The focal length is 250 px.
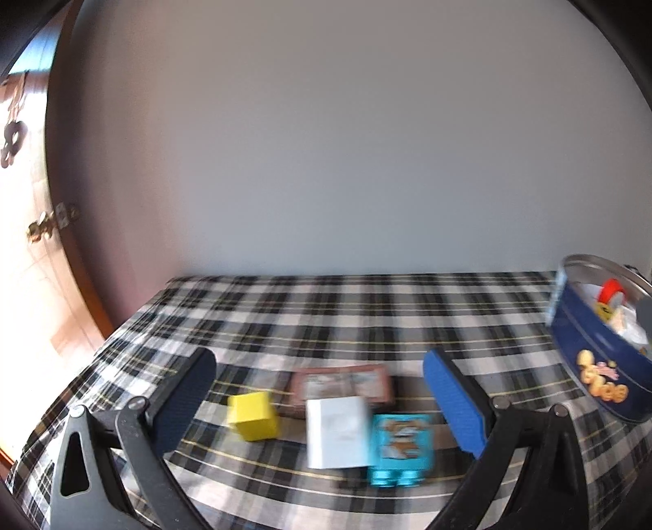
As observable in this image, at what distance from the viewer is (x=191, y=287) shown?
1.271 feet

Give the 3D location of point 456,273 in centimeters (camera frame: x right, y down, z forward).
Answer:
(21.3, -0.8, 34.5)

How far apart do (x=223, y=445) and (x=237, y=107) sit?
408 millimetres

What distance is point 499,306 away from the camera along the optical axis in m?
0.258

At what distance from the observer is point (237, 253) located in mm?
400

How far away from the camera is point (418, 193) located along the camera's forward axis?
310mm

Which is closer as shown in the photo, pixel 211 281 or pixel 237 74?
pixel 237 74

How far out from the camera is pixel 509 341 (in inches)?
8.03

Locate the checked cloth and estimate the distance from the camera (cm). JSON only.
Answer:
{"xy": [366, 318], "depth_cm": 27.8}

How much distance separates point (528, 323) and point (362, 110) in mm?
342

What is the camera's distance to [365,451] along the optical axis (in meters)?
0.122

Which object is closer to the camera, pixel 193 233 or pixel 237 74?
pixel 237 74

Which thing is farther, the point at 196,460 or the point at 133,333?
the point at 133,333

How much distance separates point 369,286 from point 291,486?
268 mm

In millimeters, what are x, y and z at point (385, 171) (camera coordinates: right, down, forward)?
(89, -143, 305)

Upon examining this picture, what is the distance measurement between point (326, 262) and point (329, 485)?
0.996 feet

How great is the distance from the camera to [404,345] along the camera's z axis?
9.17 inches

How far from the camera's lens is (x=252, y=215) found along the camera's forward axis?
1.201 ft
